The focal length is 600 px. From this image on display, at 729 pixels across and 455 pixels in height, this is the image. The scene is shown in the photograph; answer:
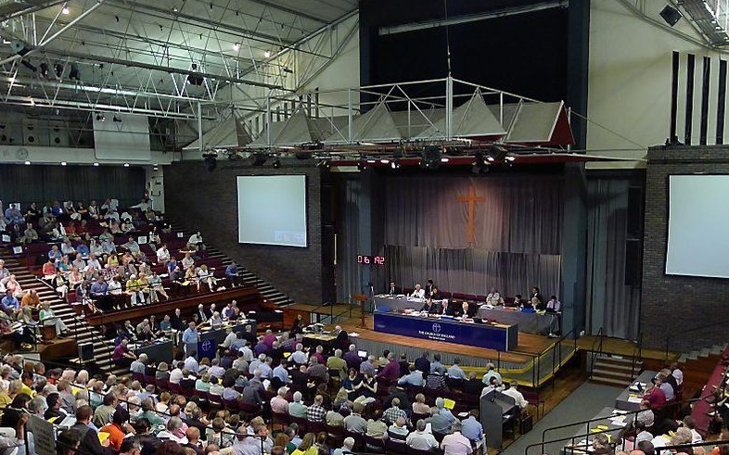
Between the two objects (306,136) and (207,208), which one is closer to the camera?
(306,136)

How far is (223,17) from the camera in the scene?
62.1 ft

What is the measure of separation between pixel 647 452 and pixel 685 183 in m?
10.4

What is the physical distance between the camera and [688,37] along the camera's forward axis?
1545 centimetres

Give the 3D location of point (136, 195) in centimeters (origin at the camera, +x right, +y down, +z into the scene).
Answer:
(-981, -135, 2645)

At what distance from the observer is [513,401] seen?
11.2 m

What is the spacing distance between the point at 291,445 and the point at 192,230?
18669mm

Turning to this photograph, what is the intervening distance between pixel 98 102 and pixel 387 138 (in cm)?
1500

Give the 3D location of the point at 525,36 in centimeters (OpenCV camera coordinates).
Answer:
(463, -548, 1731)

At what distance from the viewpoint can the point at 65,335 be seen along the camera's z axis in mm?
15532

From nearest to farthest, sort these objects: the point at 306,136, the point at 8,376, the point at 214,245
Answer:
1. the point at 8,376
2. the point at 306,136
3. the point at 214,245

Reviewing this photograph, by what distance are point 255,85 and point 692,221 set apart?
14516mm

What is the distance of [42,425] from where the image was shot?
5414 millimetres

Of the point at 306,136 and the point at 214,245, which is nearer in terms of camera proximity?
the point at 306,136

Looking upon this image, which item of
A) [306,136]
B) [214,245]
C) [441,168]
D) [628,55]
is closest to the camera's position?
[306,136]

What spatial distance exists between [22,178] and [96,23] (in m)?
8.92

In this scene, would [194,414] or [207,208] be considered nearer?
[194,414]

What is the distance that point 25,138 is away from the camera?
22.1m

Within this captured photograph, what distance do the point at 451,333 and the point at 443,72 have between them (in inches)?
320

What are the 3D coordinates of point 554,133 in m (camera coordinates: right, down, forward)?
(3.62, -1.78, 11.40)

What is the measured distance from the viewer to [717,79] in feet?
49.6

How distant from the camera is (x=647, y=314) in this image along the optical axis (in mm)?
15469

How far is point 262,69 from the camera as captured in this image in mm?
22981
